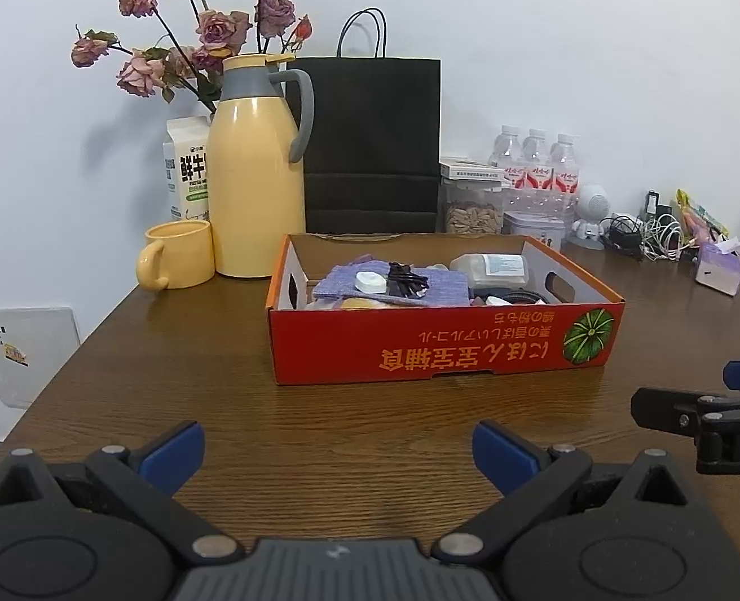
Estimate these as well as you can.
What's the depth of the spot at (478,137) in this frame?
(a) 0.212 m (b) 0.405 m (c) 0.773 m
c
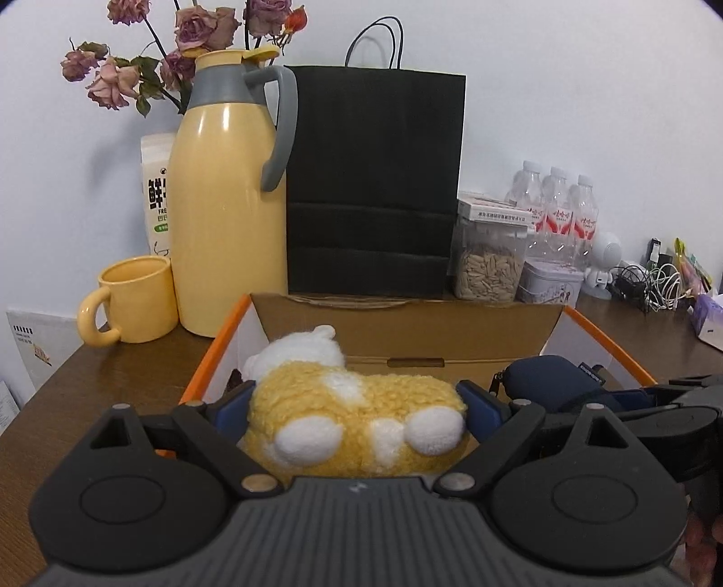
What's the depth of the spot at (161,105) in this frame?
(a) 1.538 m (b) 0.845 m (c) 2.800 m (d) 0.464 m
d
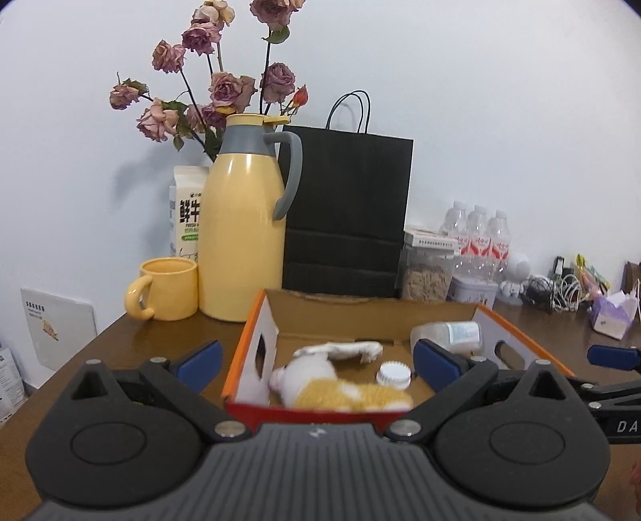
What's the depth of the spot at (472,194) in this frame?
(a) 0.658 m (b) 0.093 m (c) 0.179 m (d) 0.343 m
a
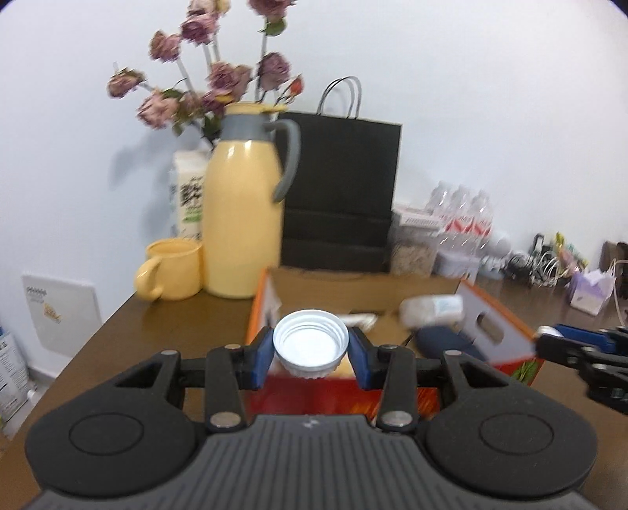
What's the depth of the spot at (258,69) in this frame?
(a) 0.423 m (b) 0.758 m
a
